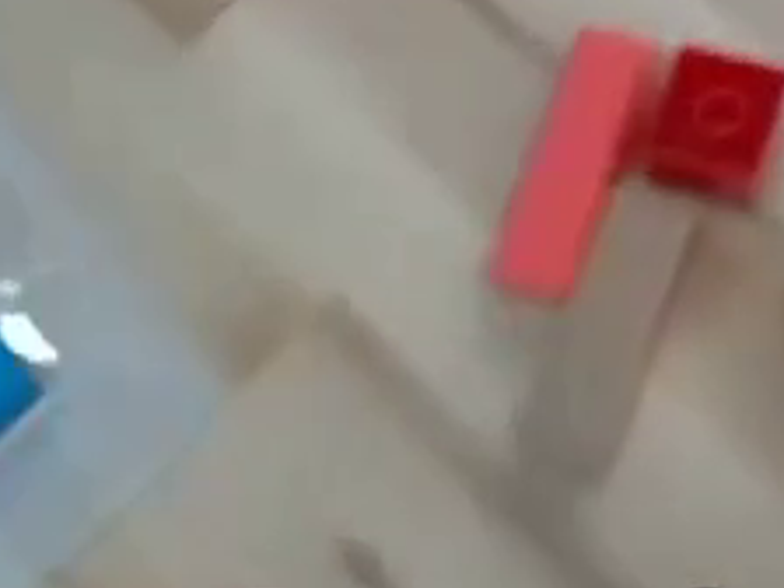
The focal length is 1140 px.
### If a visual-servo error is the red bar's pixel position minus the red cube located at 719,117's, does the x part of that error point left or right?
Left

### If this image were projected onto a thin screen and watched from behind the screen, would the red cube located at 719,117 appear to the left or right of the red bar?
Left

